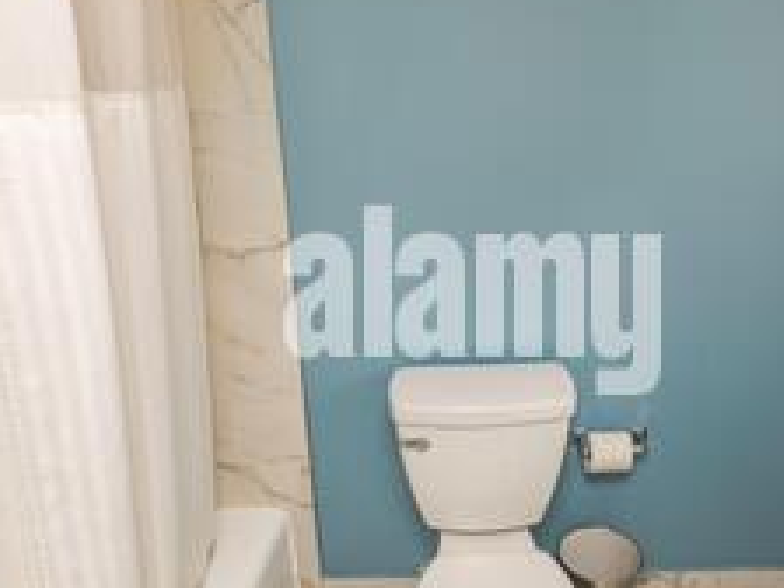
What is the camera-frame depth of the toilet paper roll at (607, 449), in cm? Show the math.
Edges: (580, 450), (641, 450)
Physical span across the line of sight ~ 13.7 cm
Span in the image = 641 - 580 = 61 px
Focal length ~ 720 px
Depth = focal length * physical span / span in the image = 720 * 13.7 / 61 = 161.7 cm
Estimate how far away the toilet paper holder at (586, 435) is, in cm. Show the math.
Edges: (573, 442), (649, 442)
Physical span across the line of sight ~ 17.5 cm
Span in the image = 649 - 573 = 76 px
Depth = focal length * physical span / span in the image = 720 * 17.5 / 76 = 165.8 cm
